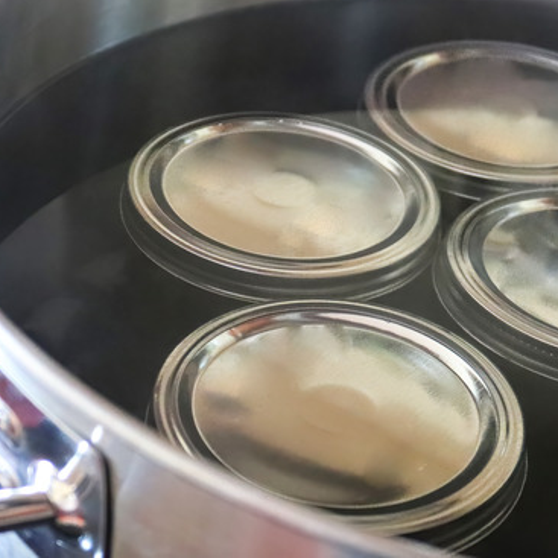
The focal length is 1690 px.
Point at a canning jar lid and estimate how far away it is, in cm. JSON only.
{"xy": [350, 417], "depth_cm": 32.8}
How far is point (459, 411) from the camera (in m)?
0.331
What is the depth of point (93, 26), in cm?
41.1
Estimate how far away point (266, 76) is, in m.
0.420
